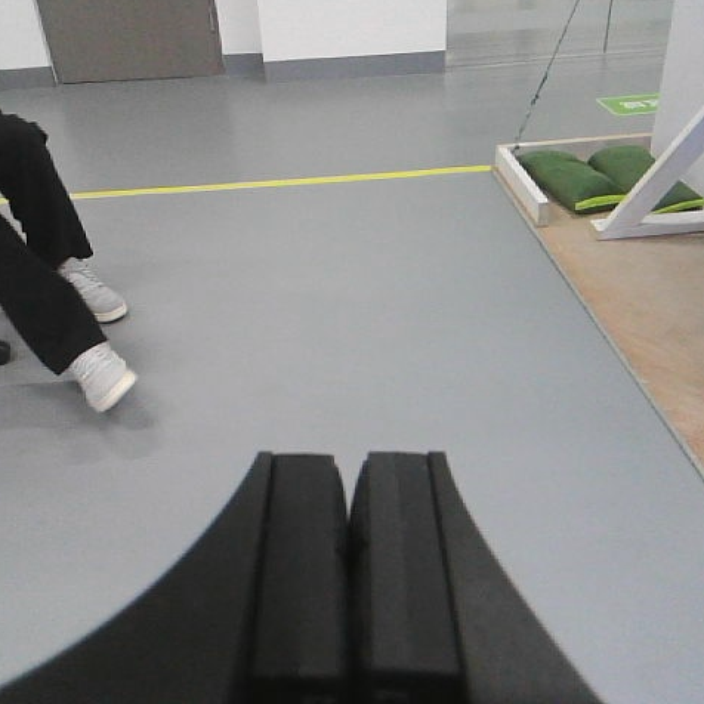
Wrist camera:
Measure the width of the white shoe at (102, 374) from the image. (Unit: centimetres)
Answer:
9.9 cm.
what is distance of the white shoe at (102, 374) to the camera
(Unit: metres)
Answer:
1.503 m.
